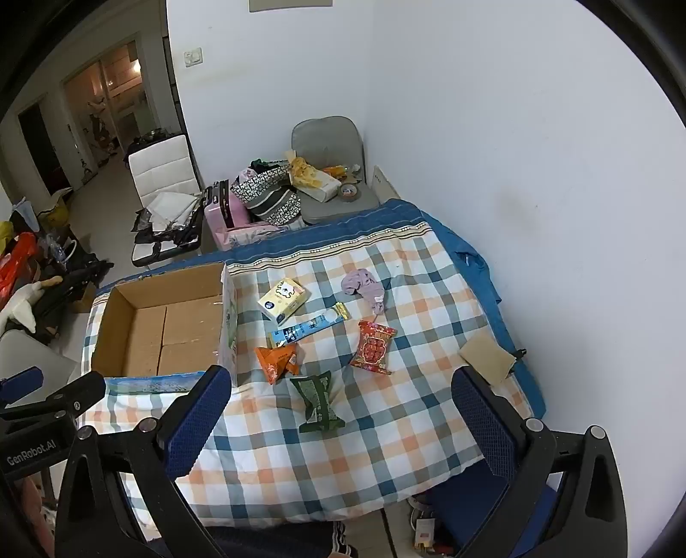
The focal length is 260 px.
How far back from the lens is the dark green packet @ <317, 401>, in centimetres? roughly 43.8 cm
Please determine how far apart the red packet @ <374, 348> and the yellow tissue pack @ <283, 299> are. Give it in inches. roughly 8.5 in
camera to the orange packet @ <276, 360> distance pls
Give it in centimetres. roughly 47.4 cm
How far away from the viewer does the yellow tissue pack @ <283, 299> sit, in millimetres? roughly 556 mm
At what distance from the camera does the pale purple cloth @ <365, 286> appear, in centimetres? roughly 60.2 cm
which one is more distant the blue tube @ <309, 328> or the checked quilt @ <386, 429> the blue tube
